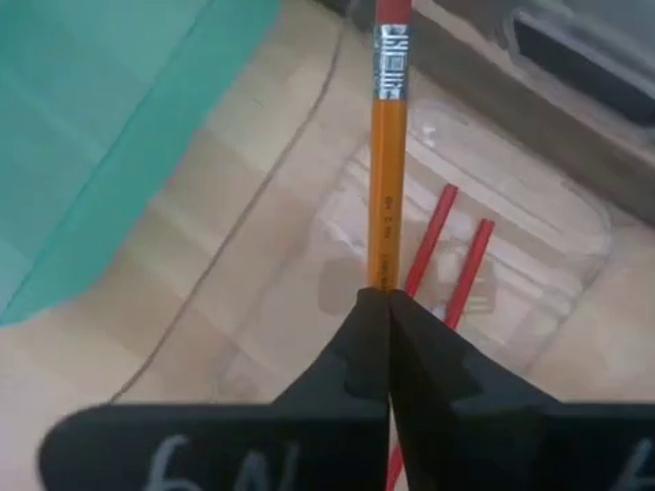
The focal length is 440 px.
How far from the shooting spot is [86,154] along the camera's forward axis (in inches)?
10.67

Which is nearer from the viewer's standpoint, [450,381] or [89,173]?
[450,381]

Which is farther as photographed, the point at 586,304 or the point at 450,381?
the point at 586,304

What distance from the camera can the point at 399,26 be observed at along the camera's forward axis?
0.091 meters

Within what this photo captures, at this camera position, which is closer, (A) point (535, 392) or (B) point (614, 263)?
(A) point (535, 392)

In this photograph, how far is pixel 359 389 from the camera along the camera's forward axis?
0.205 feet

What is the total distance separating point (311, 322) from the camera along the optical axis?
9.92 inches

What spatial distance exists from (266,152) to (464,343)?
198mm

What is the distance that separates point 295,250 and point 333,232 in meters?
0.024

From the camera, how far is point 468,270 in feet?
0.767

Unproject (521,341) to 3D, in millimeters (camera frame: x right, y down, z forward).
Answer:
(103, 51, 232)

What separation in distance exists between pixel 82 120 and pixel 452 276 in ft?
0.777

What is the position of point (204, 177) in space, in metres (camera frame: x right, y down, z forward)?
(-0.072, -0.039, 0.261)

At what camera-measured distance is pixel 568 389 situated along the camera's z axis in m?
0.229

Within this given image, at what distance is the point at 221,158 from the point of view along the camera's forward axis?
0.849ft

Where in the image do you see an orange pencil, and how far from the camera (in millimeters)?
(388, 165), 99 millimeters

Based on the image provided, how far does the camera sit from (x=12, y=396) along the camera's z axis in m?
0.288

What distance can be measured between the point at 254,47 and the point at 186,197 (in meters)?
0.095
